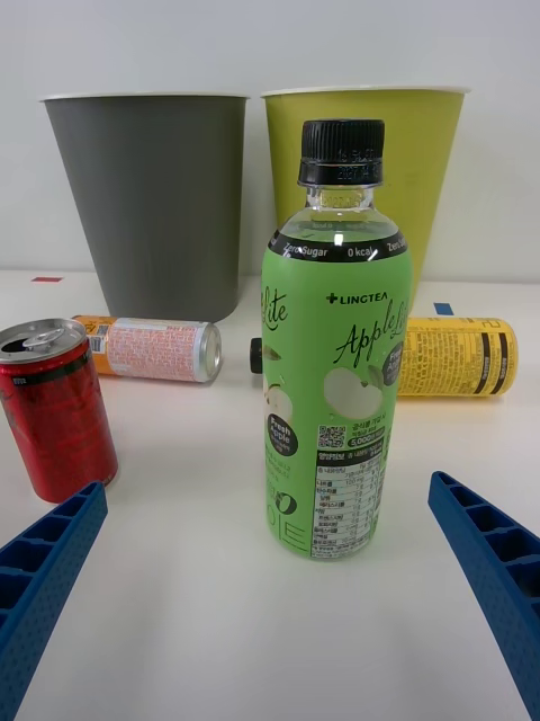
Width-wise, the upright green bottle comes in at 2.3 in.
